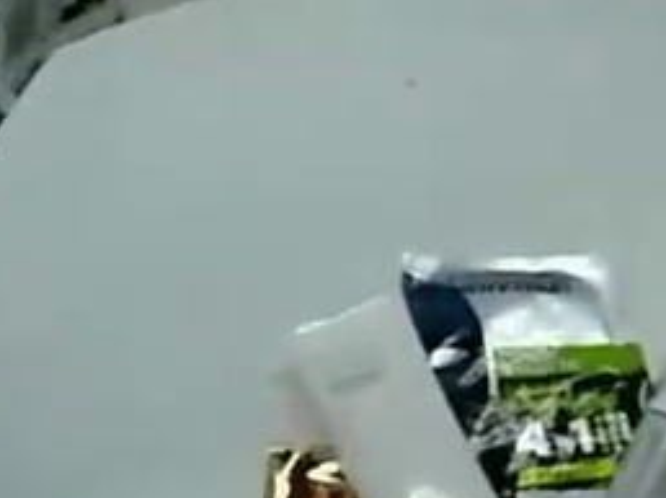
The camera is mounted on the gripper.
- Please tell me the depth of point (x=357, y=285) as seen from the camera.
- about 29.7 centimeters
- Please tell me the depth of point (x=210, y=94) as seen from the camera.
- about 52.9 centimeters
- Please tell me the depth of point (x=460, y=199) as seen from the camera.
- about 34.3 centimeters
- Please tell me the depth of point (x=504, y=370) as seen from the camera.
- about 23.4 centimeters
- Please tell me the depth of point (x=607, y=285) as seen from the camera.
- about 26.8 centimeters
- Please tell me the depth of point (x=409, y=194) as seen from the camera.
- about 35.4 centimeters
